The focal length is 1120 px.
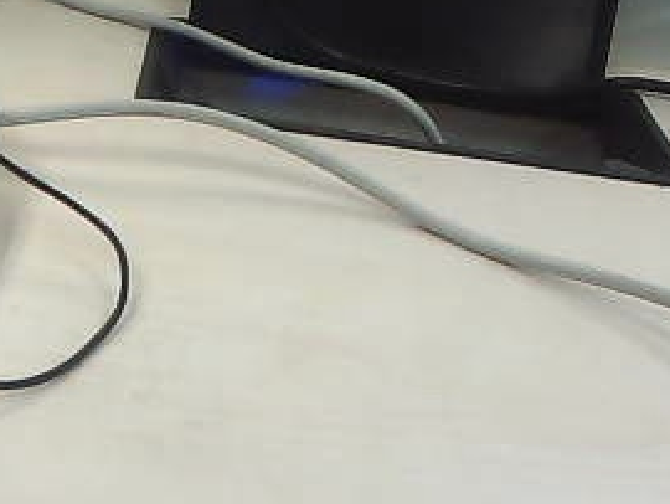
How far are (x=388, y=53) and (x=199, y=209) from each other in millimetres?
195

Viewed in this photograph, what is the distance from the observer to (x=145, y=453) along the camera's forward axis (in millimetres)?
323

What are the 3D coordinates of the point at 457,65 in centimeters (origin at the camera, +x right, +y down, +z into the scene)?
(6.5, -9.9, 60.0)

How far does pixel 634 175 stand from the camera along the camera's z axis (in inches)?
21.17

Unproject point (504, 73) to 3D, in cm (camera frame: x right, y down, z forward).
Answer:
(9.0, -9.5, 60.5)

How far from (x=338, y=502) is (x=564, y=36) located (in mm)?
362

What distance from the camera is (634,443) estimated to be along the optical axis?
372 millimetres

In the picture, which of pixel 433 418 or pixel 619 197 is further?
pixel 619 197

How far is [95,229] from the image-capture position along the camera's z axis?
16.34 inches

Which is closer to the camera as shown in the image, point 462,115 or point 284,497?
point 284,497

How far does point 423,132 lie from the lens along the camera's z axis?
0.54 metres

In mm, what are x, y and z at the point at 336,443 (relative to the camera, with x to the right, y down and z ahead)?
(0, 58, 344)

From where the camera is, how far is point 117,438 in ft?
1.07

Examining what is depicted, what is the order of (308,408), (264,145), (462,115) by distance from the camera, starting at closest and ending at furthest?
(308,408) → (264,145) → (462,115)

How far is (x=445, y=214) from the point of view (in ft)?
1.56

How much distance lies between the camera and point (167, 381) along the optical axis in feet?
1.15

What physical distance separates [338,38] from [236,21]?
0.05m

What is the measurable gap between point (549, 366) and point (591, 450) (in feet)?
0.14

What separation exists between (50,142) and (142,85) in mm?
74

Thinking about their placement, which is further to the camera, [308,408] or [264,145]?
[264,145]

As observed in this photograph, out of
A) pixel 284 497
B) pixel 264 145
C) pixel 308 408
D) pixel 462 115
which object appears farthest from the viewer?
pixel 462 115

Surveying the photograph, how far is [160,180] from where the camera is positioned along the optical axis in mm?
455

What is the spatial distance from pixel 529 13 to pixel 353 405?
0.32 m
